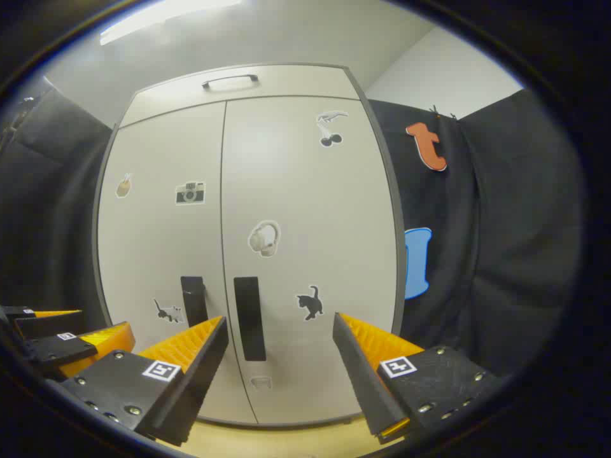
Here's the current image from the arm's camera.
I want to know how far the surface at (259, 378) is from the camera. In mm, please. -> 238mm
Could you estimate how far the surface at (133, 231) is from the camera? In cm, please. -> 23.4cm
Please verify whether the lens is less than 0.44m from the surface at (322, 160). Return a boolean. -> true
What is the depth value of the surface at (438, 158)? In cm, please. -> 71.3cm
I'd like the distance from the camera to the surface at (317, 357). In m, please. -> 0.252m
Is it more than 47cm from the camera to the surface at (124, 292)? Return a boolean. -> false
